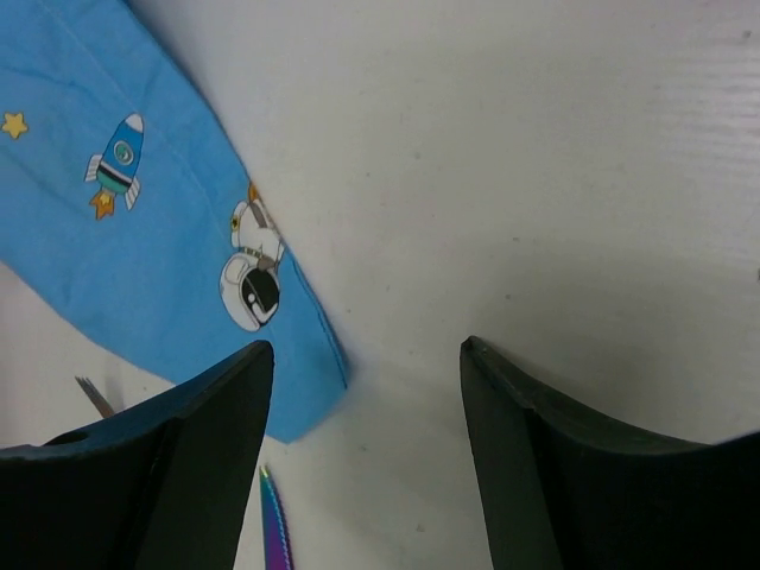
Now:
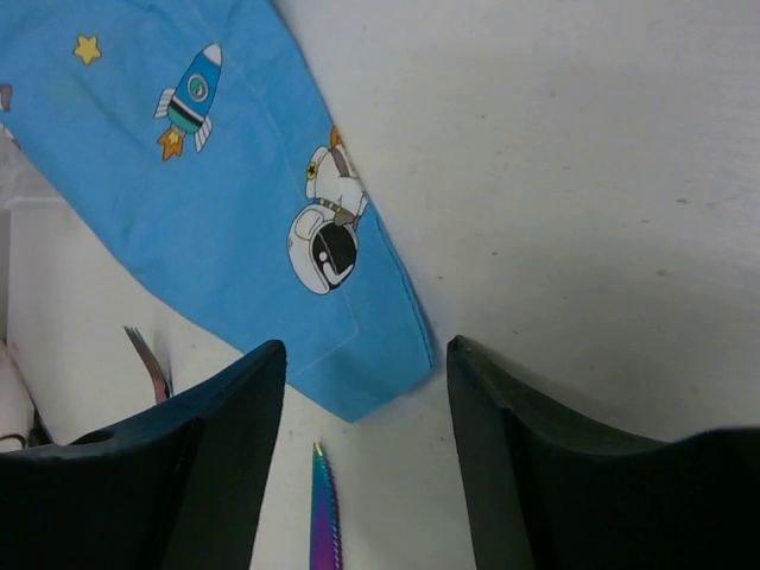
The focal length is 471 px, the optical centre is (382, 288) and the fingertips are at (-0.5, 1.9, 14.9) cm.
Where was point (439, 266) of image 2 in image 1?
[347, 301]
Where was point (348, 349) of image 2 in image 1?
[280, 378]
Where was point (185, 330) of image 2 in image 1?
[134, 375]
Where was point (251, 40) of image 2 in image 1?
[168, 109]
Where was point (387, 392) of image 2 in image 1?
[315, 413]
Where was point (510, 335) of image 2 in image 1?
[406, 355]
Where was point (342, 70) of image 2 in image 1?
[254, 133]
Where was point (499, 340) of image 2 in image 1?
[399, 360]
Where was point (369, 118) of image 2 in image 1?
[280, 175]
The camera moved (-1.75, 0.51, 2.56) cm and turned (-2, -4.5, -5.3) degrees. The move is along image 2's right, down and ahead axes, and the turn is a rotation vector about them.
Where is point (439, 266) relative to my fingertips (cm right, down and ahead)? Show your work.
In image 1: (347, 301)
Lens distortion: small
Without the rotation = (347, 301) rotated by (2, 4.5, 5.3) degrees = (384, 283)
Shift in x = 384 - 439 = -55 px
Pixels from centre = 384 - 382 = 2 px
Depth = (focal length * move right - pixels from centre * move ahead) / shift = (471 * (-1.75) - 2 * 2.56) / (-55) = (-824.25 - 5.12) / (-55) = -829.37 / (-55) = 15.1 cm
Right of the camera = (x - centre x) * depth / focal length = (439 - 382) * 15.1 / 471 = 1.8 cm
Down from the camera = (y - centre y) * depth / focal length = (266 - 288) * 15.1 / 471 = -0.7 cm
From the fingertips = (right, down, depth) - fingertips = (1.8, -0.7, 15.1) - (-0.5, 1.9, 14.9) = (2.3, -2.6, 0.2) cm
If I closed now, would that point be between the fingertips? no
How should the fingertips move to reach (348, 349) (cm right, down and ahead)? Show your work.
In image 1: (280, 378)
Lens distortion: small
Without the rotation = (280, 378) rotated by (2, 4.5, 5.3) degrees = (312, 352)
Shift in x = 312 - 348 = -36 px
Pixels from centre = 312 - 382 = -70 px
Depth = (focal length * move right - pixels from centre * move ahead) / shift = (471 * (-1.75) - (-70) * 2.56) / (-36) = (-824.25 - (-179.2)) / (-36) = -645.05 / (-36) = 17.9 cm
Right of the camera = (x - centre x) * depth / focal length = (348 - 382) * 17.9 / 471 = -1.3 cm
Down from the camera = (y - centre y) * depth / focal length = (349 - 288) * 17.9 / 471 = 2.3 cm
From the fingertips = (right, down, depth) - fingertips = (-1.3, 2.3, 17.9) - (-0.5, 1.9, 14.9) = (-0.8, 0.4, 3.0) cm
If I closed now, would that point be between the fingertips? no
